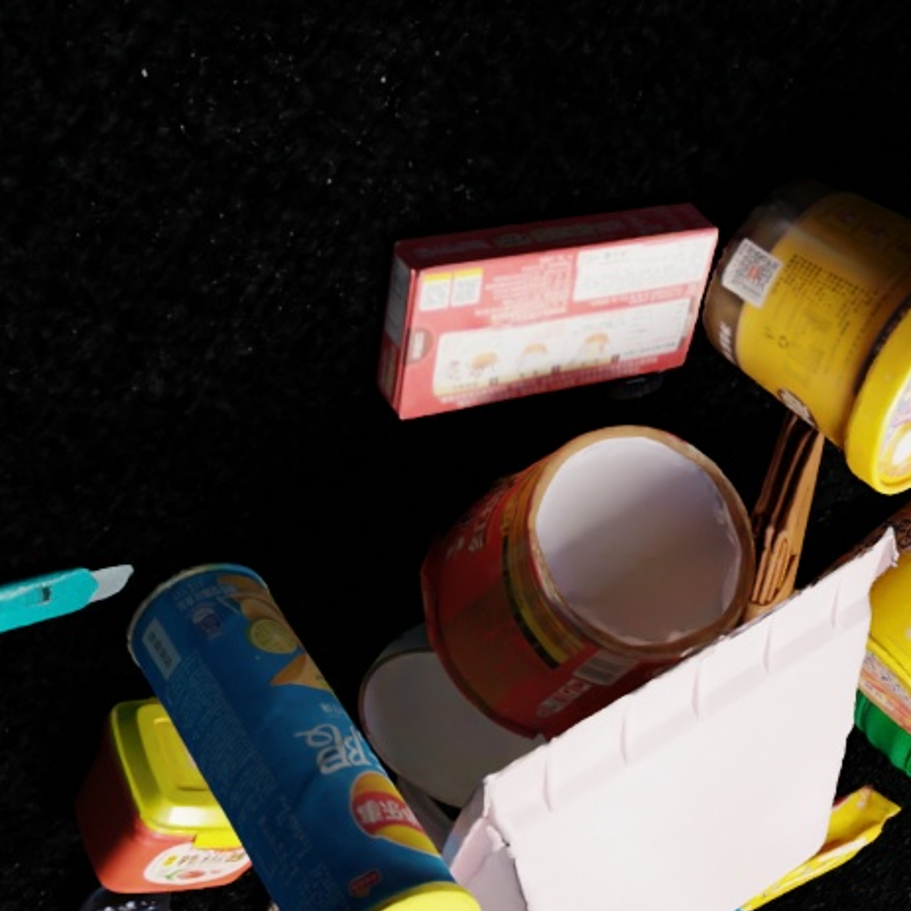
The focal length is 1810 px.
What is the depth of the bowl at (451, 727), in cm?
91.6
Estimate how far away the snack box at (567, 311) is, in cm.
79.6
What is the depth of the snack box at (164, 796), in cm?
85.5
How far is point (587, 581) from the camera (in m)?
0.770
